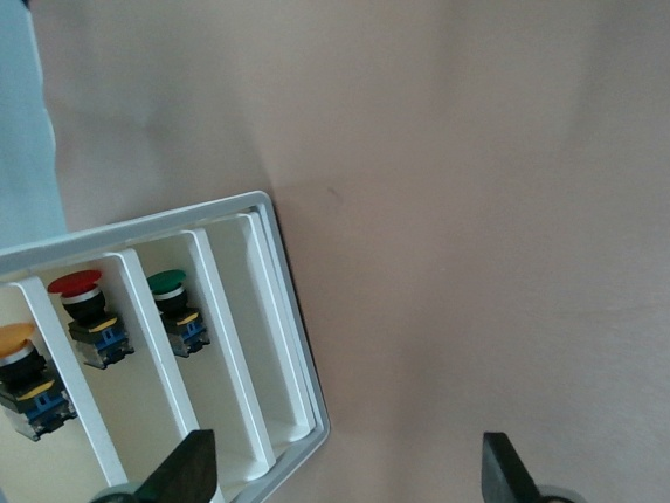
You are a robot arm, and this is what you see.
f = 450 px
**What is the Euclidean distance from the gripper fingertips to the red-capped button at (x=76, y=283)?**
30.1 centimetres.

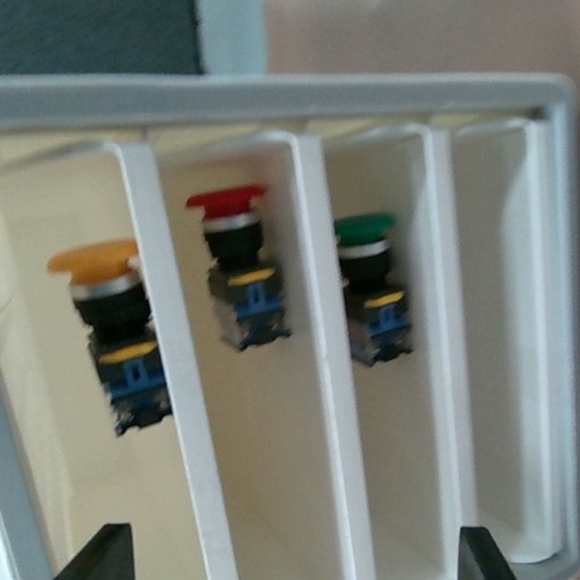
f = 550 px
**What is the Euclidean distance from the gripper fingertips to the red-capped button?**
16.4 centimetres.

